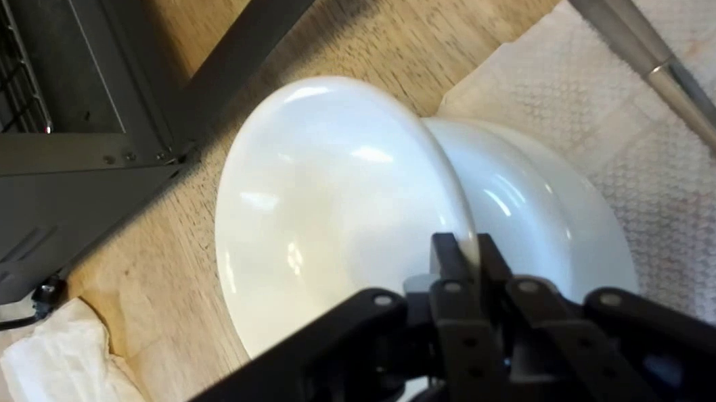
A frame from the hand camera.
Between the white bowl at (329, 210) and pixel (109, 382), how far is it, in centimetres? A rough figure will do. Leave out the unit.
31

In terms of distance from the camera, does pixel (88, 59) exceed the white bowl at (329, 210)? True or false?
true

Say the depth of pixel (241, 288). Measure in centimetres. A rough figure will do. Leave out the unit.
22

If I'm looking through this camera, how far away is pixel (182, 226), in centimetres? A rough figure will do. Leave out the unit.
37

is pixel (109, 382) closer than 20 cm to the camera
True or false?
false

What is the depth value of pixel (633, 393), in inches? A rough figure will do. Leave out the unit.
3

